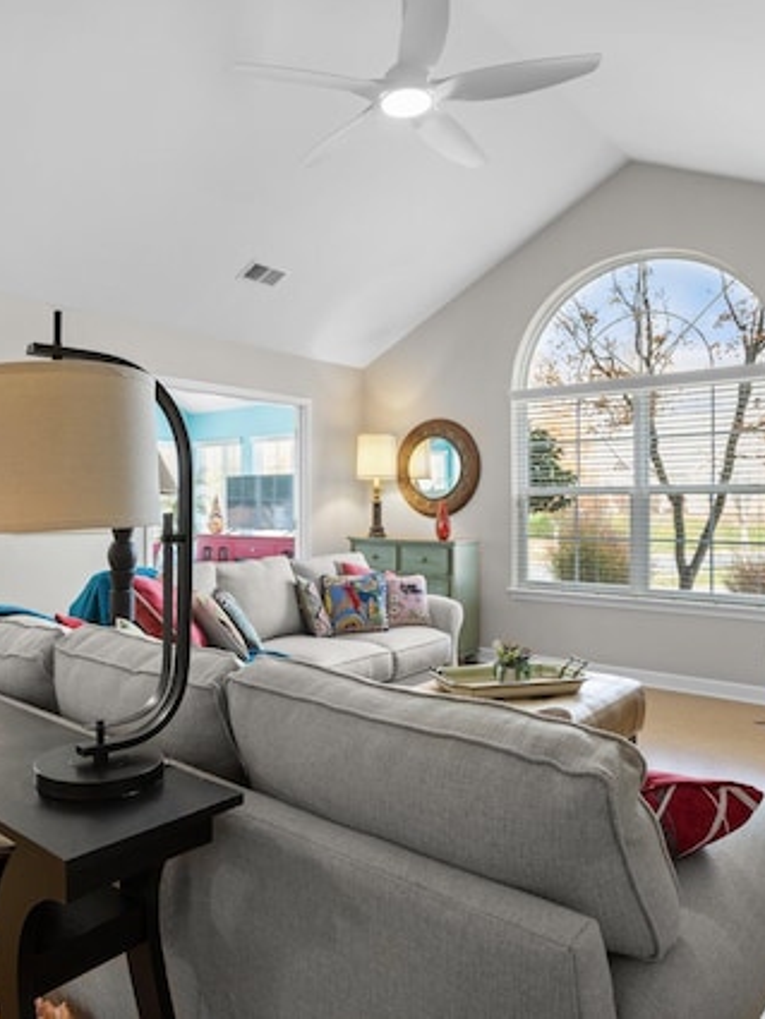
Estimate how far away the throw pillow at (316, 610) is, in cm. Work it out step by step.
Endpoints: (300, 575), (322, 638)
Physical span ≈ 35.7 cm
Span in the image = √((322 - 300)² + (638 - 575)²) = 67 px
Focal length ≈ 780 px
Depth = focal length · physical span / span in the image = 780 · 35.7 / 67 = 415.6 cm
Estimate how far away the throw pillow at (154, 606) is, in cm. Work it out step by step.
Endpoints: (133, 576), (205, 646)
Physical span ≈ 41.2 cm
Span in the image = √((205 - 133)² + (646 - 576)²) = 100 px
Depth = focal length · physical span / span in the image = 780 · 41.2 / 100 = 321.4 cm
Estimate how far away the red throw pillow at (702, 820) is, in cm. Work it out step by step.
Endpoints: (642, 796), (764, 796)
Physical span ≈ 18.4 cm
Span in the image = 764 - 642 = 122 px
Depth = focal length · physical span / span in the image = 780 · 18.4 / 122 = 117.6 cm
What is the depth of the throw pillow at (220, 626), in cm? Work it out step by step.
Endpoints: (196, 593), (241, 659)
Physical span ≈ 34.3 cm
Span in the image = √((241 - 196)² + (659 - 593)²) = 80 px
Depth = focal length · physical span / span in the image = 780 · 34.3 / 80 = 334.4 cm
